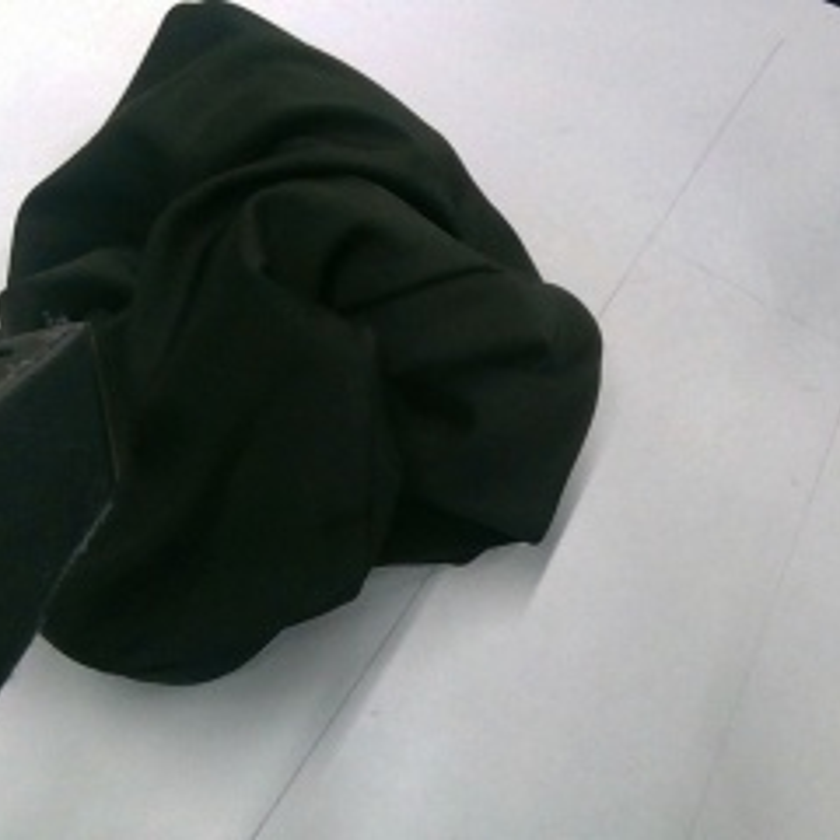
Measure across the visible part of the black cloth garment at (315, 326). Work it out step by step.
Physical size ≈ 16.8 cm
Edge pixels: (67, 649), (452, 150)
Size in the image = √((452 − 67)² + (649 − 150)²) = 630 px
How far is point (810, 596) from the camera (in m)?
0.235
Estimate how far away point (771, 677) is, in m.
0.219
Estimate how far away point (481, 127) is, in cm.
32.8
